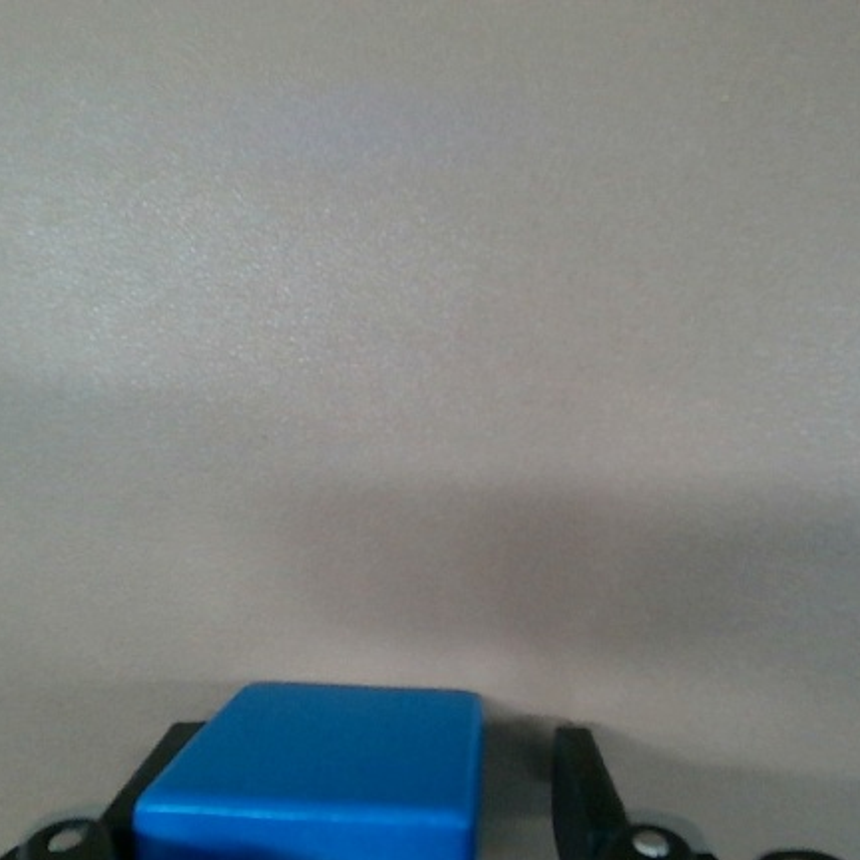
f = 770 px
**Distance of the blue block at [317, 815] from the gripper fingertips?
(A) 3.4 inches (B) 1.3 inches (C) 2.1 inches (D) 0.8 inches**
(C)

